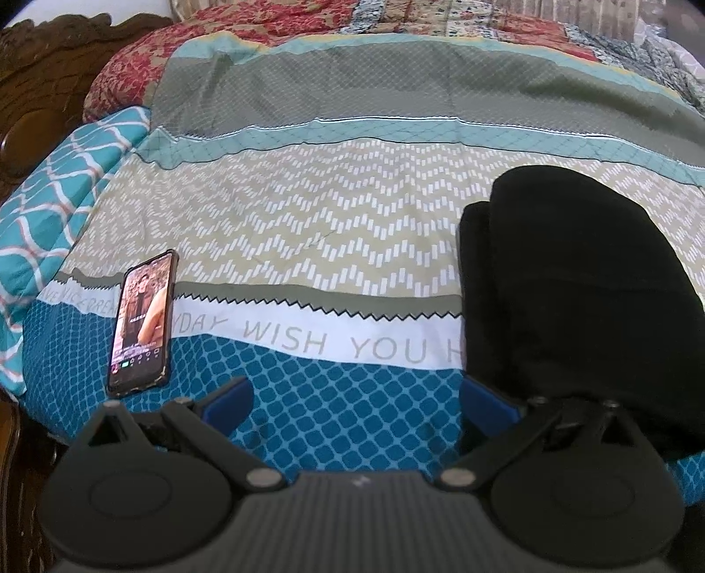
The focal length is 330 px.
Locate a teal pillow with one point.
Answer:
[49,212]

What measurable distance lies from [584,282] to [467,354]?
90mm

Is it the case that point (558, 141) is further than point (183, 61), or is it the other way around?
point (183, 61)

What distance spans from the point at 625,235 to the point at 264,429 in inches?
11.38

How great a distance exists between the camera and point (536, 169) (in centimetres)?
21.8

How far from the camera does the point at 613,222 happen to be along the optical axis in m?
0.18

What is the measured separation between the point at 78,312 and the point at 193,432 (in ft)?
1.26

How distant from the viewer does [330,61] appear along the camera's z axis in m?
0.54

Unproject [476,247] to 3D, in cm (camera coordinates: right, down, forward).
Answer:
(9.2, -4.4, 24.8)

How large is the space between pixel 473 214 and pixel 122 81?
84.9cm

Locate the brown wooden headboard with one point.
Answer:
(40,88)

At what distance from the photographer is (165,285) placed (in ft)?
0.96

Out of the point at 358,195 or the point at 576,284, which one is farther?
the point at 358,195

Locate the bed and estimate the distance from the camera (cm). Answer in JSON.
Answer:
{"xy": [335, 229], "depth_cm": 30.9}

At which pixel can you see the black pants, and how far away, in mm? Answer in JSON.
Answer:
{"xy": [569, 282], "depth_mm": 163}

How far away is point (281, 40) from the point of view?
2.084 ft

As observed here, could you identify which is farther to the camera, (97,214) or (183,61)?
(183,61)

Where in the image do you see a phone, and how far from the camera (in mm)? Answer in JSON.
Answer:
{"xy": [142, 325], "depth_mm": 264}

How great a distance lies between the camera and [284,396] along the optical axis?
21.4 centimetres

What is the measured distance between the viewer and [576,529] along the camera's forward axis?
3.6 cm

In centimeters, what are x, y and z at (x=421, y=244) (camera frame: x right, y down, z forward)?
(5.4, -5.4, 29.1)

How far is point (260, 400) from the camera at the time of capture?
212mm
